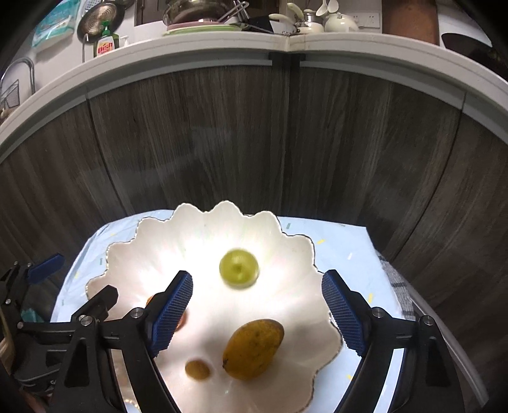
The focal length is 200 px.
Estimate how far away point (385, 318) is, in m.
0.063
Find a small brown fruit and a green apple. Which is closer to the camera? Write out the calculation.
Small brown fruit: pixel (197, 369), depth ≈ 15.4 cm
Green apple: pixel (238, 268), depth ≈ 23.0 cm
Compare the depths: 15.4 < 23.0
Answer: small brown fruit
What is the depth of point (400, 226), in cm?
27.4
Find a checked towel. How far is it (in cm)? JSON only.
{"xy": [396, 286], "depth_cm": 23.2}
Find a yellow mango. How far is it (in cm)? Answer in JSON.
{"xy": [254, 348], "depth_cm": 15.6}
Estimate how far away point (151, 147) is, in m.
0.339
